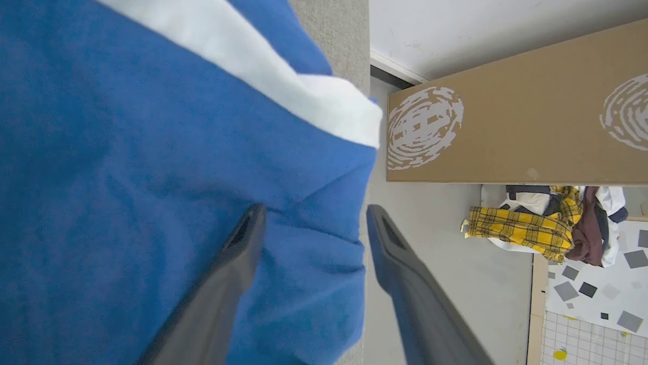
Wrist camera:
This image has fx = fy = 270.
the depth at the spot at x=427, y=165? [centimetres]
Approx. 61.7 centimetres.
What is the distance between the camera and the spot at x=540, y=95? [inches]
Approx. 17.9 inches.
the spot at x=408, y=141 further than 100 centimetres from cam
No.
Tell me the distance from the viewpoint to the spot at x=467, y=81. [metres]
Approx. 0.549 metres.
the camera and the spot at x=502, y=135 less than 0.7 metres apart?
Yes.
